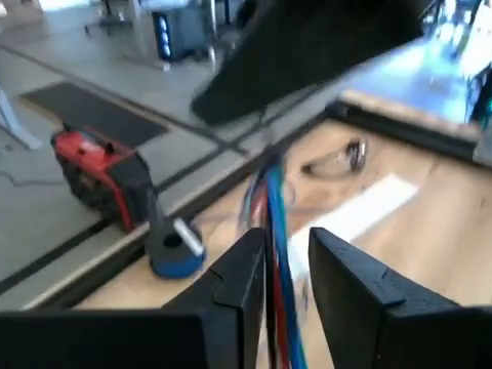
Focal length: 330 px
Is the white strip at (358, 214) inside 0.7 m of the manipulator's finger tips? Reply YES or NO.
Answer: YES
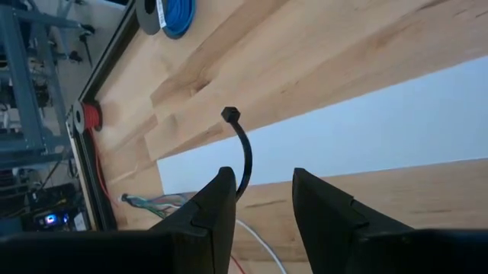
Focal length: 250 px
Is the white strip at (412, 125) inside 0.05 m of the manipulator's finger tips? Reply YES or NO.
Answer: NO
